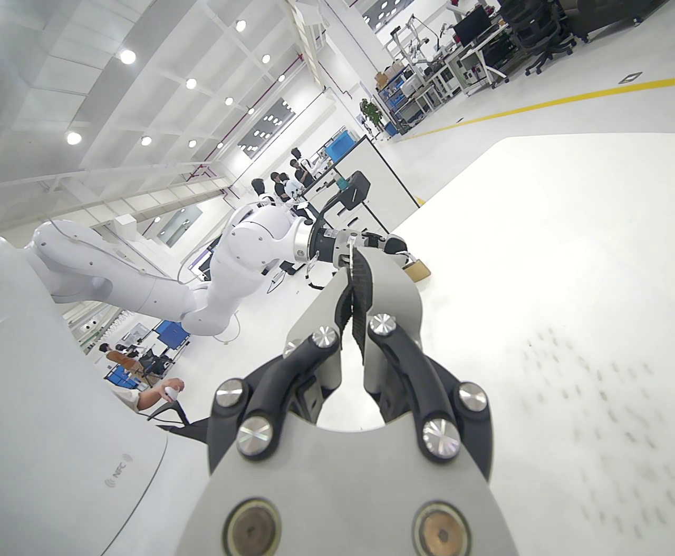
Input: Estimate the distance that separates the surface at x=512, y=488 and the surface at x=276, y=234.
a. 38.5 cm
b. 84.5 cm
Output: a.
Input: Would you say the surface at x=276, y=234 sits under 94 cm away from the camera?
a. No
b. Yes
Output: b.
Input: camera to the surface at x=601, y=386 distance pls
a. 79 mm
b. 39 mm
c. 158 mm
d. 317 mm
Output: c.
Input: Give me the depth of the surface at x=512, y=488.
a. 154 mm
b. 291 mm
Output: a.
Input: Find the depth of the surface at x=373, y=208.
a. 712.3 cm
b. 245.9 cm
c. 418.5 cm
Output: b.
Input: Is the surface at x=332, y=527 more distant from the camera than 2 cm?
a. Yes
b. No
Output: a.
